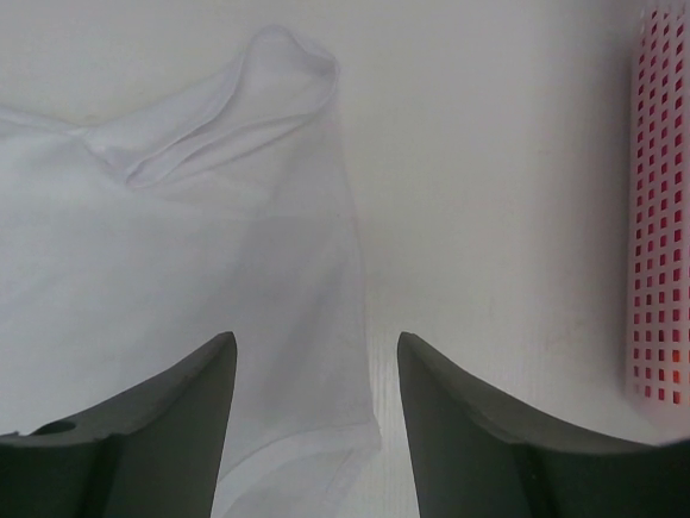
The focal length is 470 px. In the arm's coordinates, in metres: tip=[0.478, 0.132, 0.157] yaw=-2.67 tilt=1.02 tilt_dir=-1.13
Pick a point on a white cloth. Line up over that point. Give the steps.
White cloth: at (100, 249)
Spot straight below the gripper: (305, 350)
Error right in the image ≈ -0.130 m
Error up in the image ≈ 0.064 m
Image right, in the arm's axes = (cos(yaw), sin(yaw)) = (cos(-2.67), sin(-2.67)) = (-0.891, -0.454)
Image up, in the arm's axes = (-sin(yaw), cos(yaw)) = (0.454, -0.891)
Move = error right * image right + error up * image up = -0.130 * (-0.891, -0.454) + 0.064 * (0.454, -0.891) = (0.145, 0.002) m
New position = tip + move = (0.478, 0.132) + (0.145, 0.002) = (0.623, 0.134) m
Length of the move = sqrt(0.145^2 + 0.002^2) = 0.145 m
Lined up before moving (within 0.02 m)? 0.145 >= 0.02, so no
